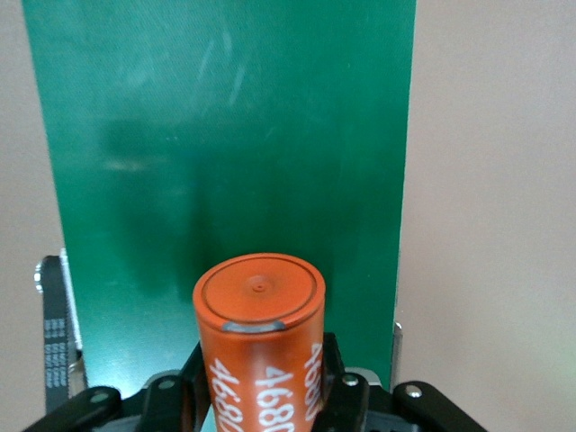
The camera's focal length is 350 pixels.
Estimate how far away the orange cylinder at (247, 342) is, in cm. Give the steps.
Real span ≈ 4.1 cm
Edges: (201, 342), (321, 342)
Apparent span = 321 − 201 = 120 px
Depth = focal length × real span / apparent span = 350 × 4.1 / 120 = 12.0 cm
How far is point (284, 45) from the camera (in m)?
0.14
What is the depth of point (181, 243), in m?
0.15
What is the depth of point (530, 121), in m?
0.25
